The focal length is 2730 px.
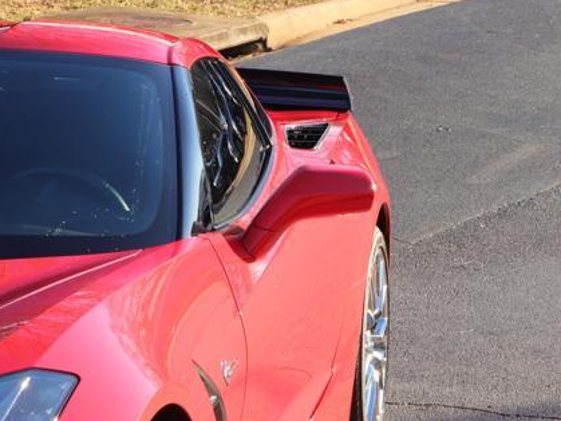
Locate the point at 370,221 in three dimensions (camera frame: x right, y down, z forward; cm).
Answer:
(32, 4, 961)

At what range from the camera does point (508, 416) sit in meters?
10.6

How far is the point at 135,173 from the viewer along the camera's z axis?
730 centimetres

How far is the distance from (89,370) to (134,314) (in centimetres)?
55

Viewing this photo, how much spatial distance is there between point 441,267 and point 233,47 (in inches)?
352

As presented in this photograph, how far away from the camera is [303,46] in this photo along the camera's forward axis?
76.1ft

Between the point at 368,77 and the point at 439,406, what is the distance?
34.7 ft

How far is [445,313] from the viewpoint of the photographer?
12.8 meters

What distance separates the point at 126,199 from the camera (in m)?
7.15

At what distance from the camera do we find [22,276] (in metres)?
6.39

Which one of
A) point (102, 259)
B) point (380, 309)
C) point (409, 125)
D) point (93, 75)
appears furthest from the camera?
point (409, 125)

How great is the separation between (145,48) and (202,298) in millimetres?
1851

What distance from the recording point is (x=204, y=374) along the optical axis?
6.18 m

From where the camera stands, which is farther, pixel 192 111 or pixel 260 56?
pixel 260 56

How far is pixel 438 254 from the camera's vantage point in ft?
47.0

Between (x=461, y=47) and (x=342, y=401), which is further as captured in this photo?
(x=461, y=47)

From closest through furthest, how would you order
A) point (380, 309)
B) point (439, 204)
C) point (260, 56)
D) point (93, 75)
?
1. point (93, 75)
2. point (380, 309)
3. point (439, 204)
4. point (260, 56)

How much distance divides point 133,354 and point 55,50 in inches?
98.8

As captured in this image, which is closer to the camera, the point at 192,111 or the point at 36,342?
the point at 36,342

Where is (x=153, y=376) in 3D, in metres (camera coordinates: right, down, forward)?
(-0.26, 0.34, 5.63)

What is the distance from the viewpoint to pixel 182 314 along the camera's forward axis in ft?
20.4

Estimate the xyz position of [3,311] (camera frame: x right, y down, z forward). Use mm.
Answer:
(-593, 216, 5862)

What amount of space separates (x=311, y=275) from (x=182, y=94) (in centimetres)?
73
